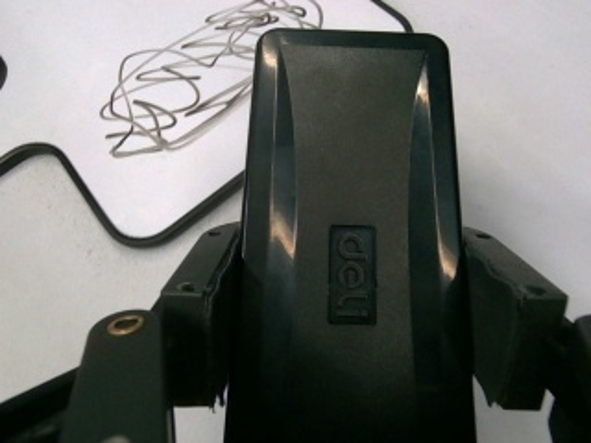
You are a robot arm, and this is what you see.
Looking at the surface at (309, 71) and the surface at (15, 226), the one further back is the surface at (15, 226).
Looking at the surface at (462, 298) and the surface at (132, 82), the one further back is the surface at (132, 82).
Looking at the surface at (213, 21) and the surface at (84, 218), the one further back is the surface at (213, 21).
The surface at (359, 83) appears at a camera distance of 8.5 centimetres.
